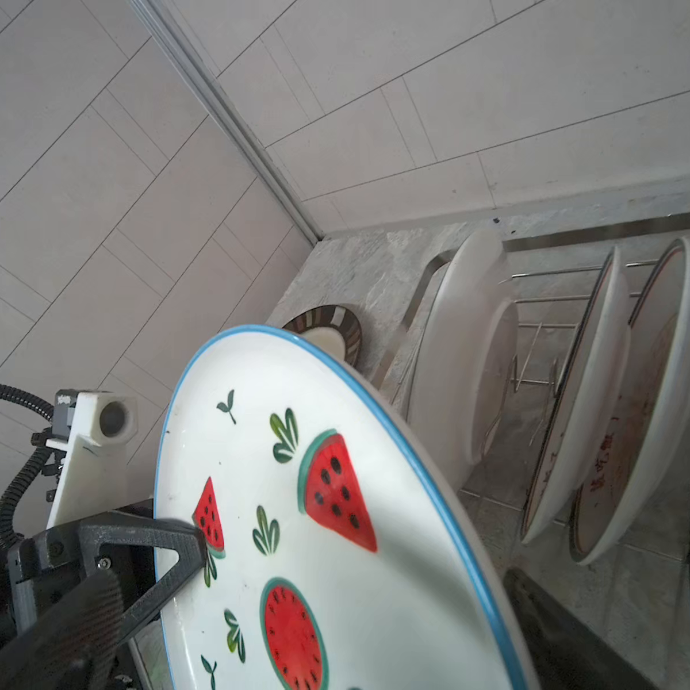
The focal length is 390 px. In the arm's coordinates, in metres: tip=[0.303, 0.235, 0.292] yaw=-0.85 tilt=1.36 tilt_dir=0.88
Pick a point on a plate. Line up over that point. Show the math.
Plate: pixel (347, 587)
Spot straight below the gripper: (365, 632)
Offset right in the picture ≈ -0.002 m
Offset up in the picture ≈ 0.011 m
Picture right, in the arm's axes = (cos(yaw), sin(yaw)) = (cos(-0.85), sin(-0.85)) = (0.660, -0.751)
Picture up, in the arm's axes = (-sin(yaw), cos(yaw)) = (0.751, 0.660)
Move = offset right * picture right + offset up * picture up = -0.002 * (0.660, -0.751) + 0.011 * (0.751, 0.660) = (0.007, 0.009) m
Goal = tip + move = (0.303, 0.235) + (0.007, 0.009) = (0.310, 0.244) m
Distance to move = sqrt(0.007^2 + 0.009^2) = 0.011 m
Lined up before moving (within 0.02 m)? 0.011 < 0.02, so yes
